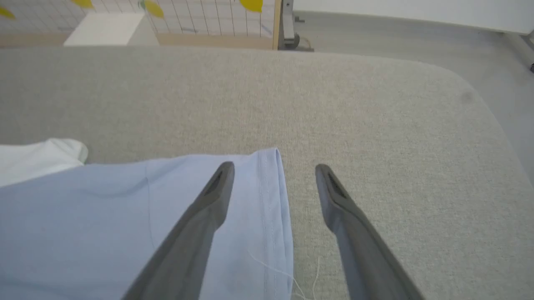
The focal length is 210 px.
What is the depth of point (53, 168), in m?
0.186
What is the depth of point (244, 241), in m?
0.166
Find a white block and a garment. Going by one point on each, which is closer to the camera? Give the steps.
White block: at (104, 29), depth ≈ 65.1 cm
Garment: at (89, 217), depth ≈ 16.7 cm
Compare the depths: 16.7 < 65.1
Answer: garment
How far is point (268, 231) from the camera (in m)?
0.170
